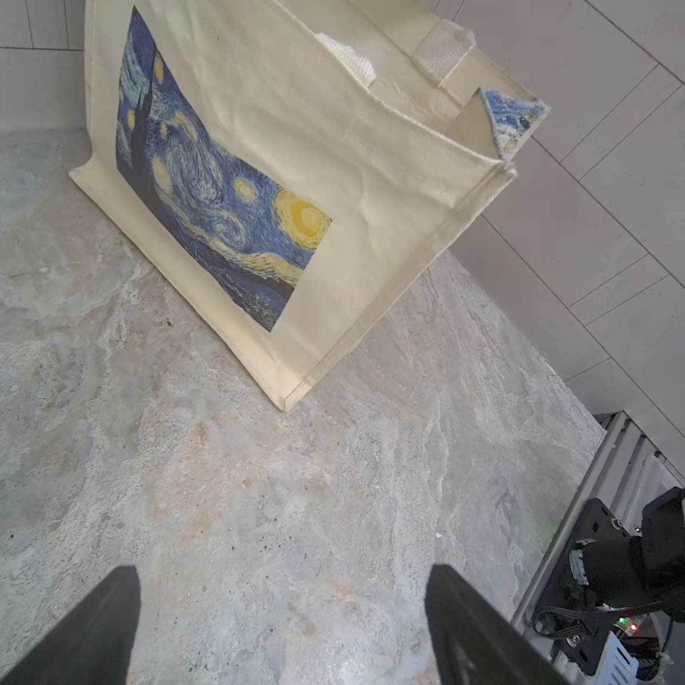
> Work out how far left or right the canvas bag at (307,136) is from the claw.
1.3 centimetres to the right, more or less.
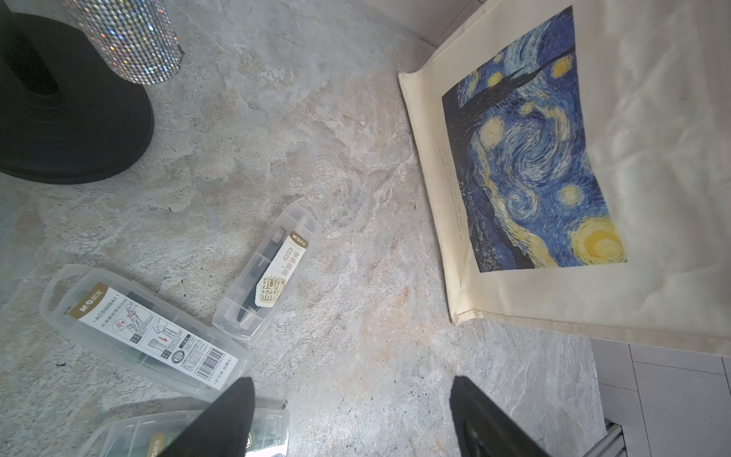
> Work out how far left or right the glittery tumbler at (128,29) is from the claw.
10.5 centimetres to the left, more or less.
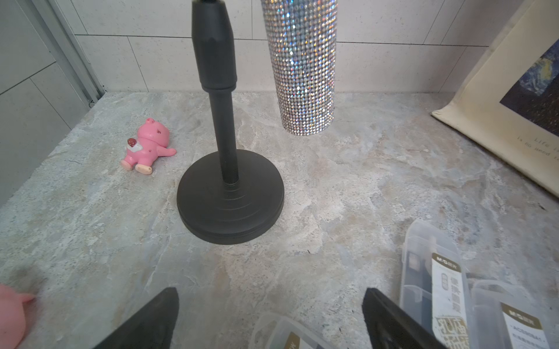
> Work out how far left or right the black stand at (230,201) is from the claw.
4.1 centimetres to the left, more or less.
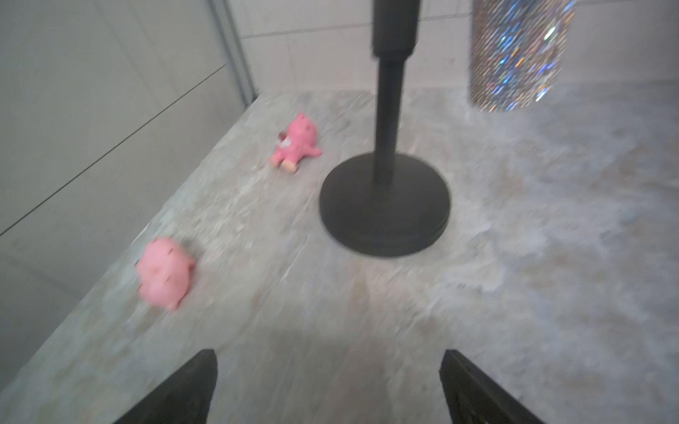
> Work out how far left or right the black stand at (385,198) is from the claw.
4.7 centimetres to the right, more or less.
